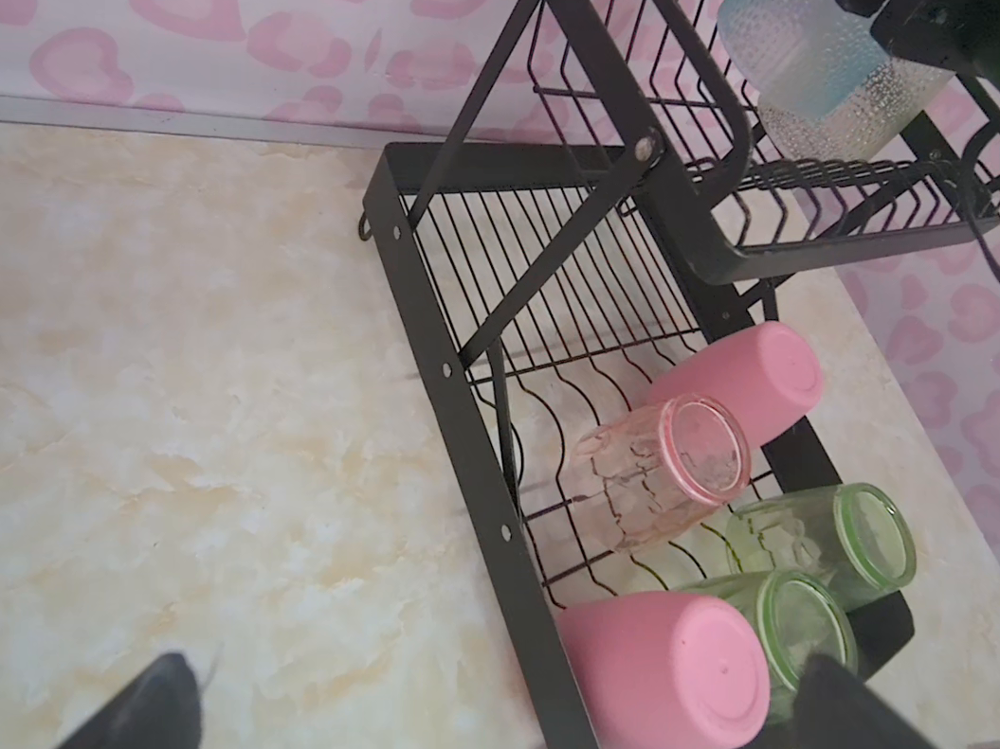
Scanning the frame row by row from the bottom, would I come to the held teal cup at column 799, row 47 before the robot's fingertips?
no
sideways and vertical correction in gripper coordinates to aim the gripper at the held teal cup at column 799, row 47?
right by 15.0cm, then up by 6.5cm
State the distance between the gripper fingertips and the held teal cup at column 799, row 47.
approx. 30.7cm
